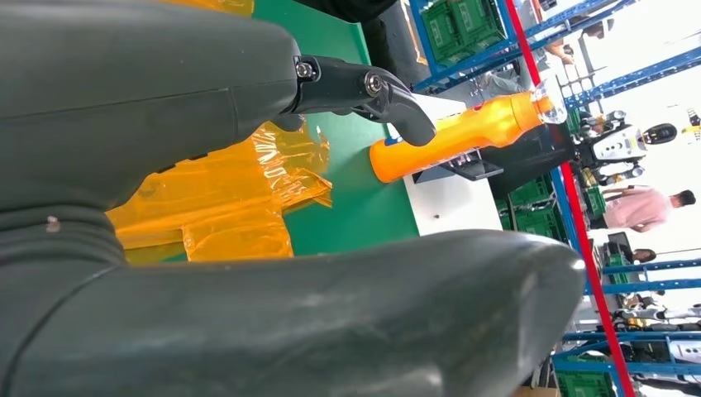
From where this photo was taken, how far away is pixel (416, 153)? Its depth is about 0.594 meters.
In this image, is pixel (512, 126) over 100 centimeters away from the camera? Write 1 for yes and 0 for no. 0
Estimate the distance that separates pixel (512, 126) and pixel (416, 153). About 0.150 meters.
